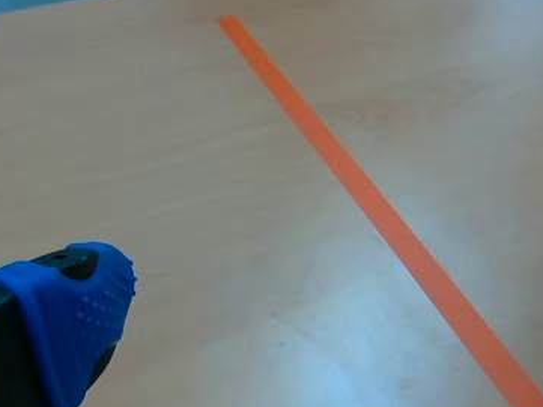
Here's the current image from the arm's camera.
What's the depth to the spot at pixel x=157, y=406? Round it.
12 inches.
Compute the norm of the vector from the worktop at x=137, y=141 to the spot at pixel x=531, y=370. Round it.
12 inches.
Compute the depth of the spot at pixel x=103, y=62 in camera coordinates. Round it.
20 inches.
